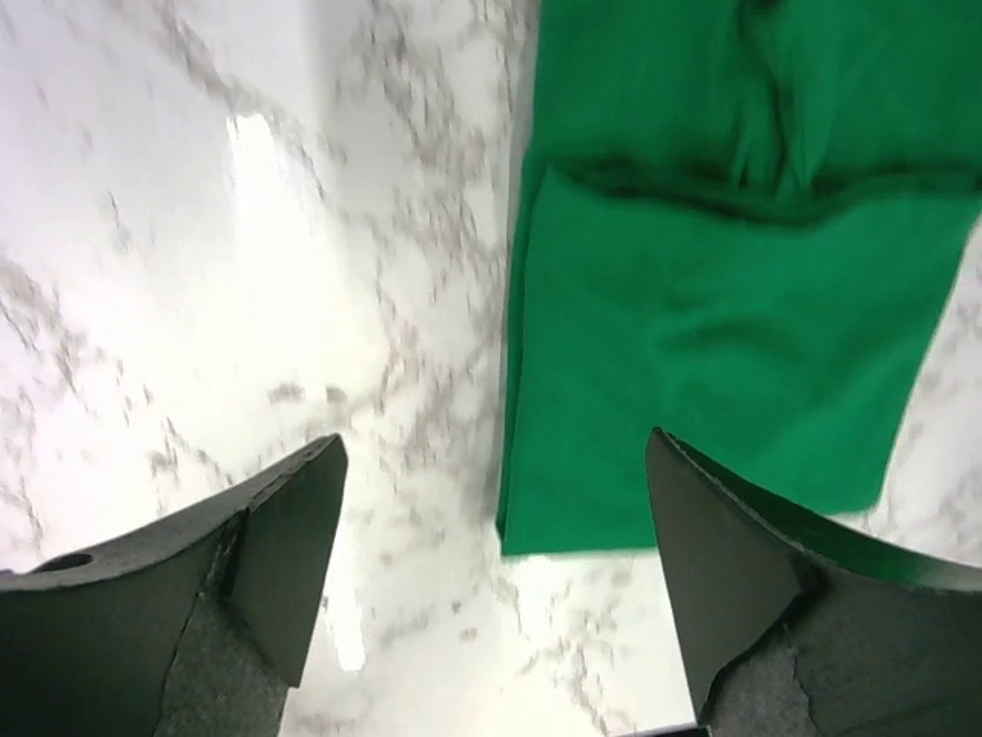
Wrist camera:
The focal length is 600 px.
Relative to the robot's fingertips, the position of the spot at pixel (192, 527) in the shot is lower.
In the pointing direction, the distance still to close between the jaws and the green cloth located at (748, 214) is 0.102 m.
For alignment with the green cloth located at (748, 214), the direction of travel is right.
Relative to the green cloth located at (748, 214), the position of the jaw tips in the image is lower.
